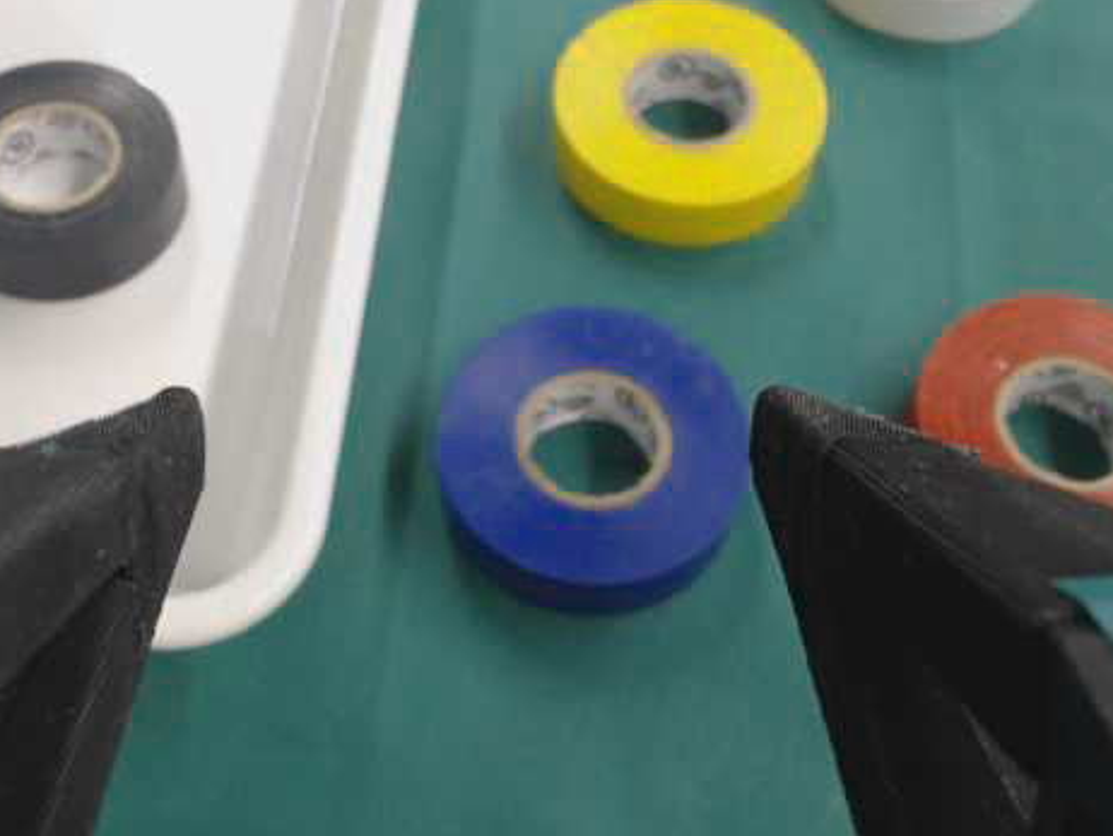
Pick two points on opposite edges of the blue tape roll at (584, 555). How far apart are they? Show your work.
Real span ~ 7.6 cm
Opposite edges: (593, 309), (593, 610)
Span in the image = 610 - 309 = 301 px
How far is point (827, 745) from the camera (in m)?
0.34
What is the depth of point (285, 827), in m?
0.33
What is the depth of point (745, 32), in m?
0.43
